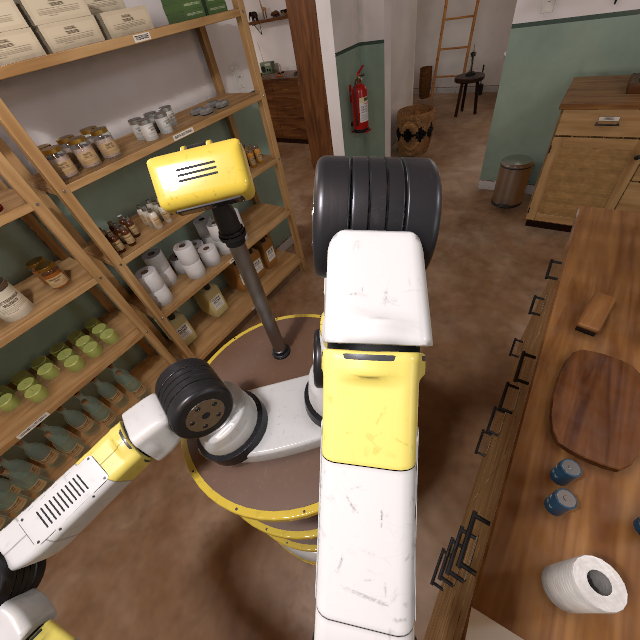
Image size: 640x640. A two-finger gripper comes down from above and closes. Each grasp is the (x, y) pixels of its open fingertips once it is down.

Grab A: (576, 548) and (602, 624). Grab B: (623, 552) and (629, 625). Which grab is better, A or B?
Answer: A

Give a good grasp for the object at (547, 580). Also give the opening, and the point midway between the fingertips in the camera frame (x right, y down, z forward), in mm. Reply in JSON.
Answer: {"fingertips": [[569, 549], [609, 623]], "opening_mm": 82, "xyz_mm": [384, 378, 448]}

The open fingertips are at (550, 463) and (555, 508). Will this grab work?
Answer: No

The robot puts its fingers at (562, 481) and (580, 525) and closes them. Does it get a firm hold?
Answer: No

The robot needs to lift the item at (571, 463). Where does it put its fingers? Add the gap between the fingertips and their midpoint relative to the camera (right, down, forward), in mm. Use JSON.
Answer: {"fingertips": [[551, 460], [578, 485]], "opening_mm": 54, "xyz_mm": [468, 292, 600]}

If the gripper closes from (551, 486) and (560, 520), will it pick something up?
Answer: Yes

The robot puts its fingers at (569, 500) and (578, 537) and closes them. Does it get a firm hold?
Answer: No

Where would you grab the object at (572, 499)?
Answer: [[545, 488], [573, 518]]

